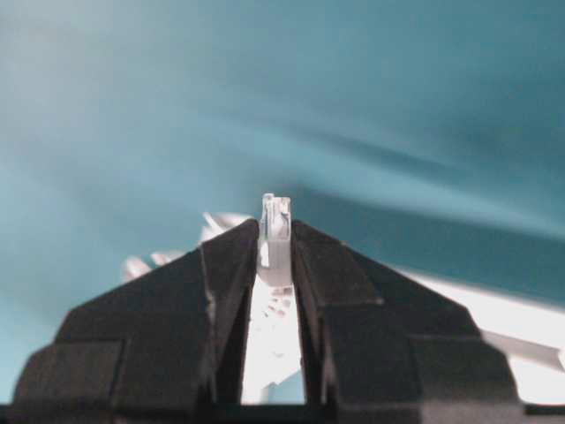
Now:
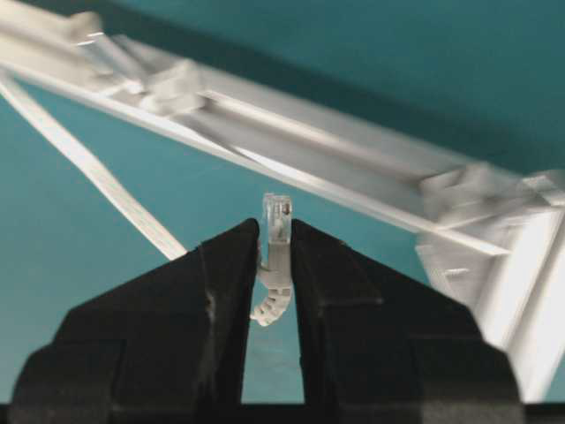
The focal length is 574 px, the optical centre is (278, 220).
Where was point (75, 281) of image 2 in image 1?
out of view
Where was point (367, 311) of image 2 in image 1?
on the gripper
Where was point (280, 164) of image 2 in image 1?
out of view
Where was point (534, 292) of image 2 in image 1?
out of view
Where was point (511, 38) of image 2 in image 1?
out of view
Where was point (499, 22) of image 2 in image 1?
out of view
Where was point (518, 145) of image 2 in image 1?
out of view
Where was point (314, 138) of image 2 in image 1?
out of view
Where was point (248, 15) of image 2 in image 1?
out of view
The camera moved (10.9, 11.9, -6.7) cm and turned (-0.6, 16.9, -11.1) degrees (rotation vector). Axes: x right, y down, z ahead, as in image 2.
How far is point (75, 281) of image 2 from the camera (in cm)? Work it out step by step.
Same point in image 1: out of view, so can't triangulate
Depth by eye ≈ 27.5 cm
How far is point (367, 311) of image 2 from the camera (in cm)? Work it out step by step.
Same point in image 1: it moves with the camera, so can't triangulate
Depth by eye ≈ 8.7 cm
